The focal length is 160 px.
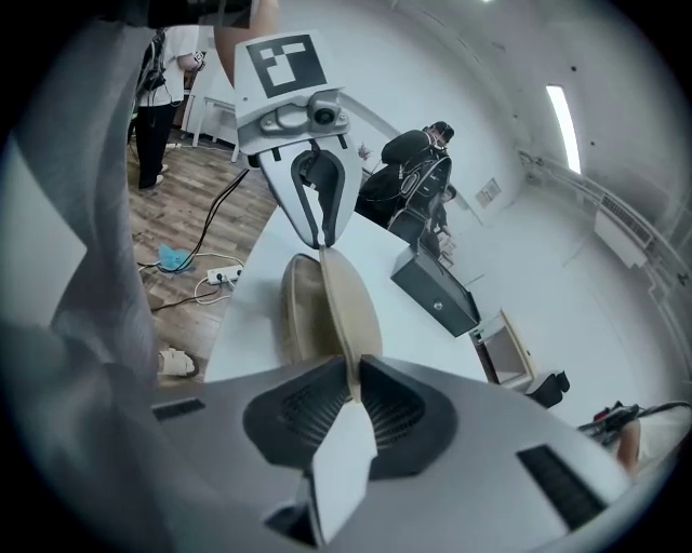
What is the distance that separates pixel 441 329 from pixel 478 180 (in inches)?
129.00

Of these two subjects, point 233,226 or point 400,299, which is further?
point 233,226

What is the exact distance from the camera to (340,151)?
0.454ft

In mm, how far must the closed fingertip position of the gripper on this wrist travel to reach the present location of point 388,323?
188

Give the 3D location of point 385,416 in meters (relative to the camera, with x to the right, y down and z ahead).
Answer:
(0.022, 0.089, 0.082)

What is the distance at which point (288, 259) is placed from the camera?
0.788 ft

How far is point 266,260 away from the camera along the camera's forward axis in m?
0.215

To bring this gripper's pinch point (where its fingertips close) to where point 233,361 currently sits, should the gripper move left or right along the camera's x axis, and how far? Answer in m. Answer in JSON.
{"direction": "left", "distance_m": 0.101}

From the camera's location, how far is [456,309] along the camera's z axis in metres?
0.343

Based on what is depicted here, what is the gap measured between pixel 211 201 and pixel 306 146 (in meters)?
1.605

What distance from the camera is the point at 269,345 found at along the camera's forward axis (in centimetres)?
15.2

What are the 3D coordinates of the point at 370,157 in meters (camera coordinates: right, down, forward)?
(0.288, -1.726, 2.098)

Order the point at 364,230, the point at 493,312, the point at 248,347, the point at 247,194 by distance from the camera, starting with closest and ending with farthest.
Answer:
1. the point at 248,347
2. the point at 364,230
3. the point at 247,194
4. the point at 493,312

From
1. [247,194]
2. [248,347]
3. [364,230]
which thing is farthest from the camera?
[247,194]

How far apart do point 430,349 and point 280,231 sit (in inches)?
14.34

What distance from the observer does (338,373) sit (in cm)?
9.6

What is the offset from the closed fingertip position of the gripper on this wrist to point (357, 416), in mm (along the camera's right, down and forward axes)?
(15, 109, 46)

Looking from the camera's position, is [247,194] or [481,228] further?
[481,228]

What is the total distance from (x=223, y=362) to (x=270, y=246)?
0.561 ft

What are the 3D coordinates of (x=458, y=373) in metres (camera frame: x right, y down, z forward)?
(0.242, 0.221, 0.295)

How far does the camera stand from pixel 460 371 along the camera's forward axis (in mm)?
301

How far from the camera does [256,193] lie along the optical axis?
1518 millimetres

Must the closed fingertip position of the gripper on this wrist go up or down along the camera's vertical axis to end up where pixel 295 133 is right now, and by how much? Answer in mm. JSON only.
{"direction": "up", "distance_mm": 180}

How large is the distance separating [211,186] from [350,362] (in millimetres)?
1957

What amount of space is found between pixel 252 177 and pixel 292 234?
6.821ft

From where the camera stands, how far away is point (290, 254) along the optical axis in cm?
25.0
